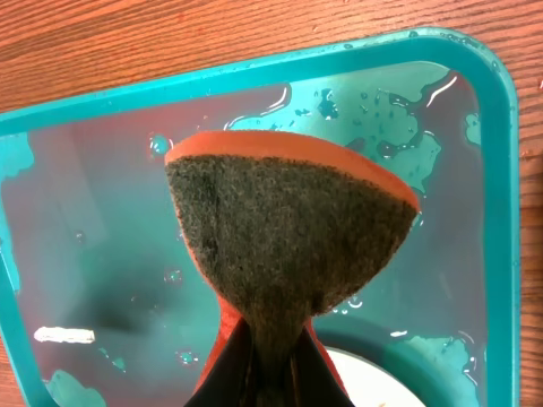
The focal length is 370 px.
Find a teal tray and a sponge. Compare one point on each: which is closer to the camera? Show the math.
Teal tray: at (404, 95), depth ≈ 20.6 cm
Sponge: at (296, 214), depth ≈ 7.6 cm
Depths: 7.6 < 20.6
Answer: sponge
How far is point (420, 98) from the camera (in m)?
0.204
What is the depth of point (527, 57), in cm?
18.8
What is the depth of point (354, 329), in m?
0.251
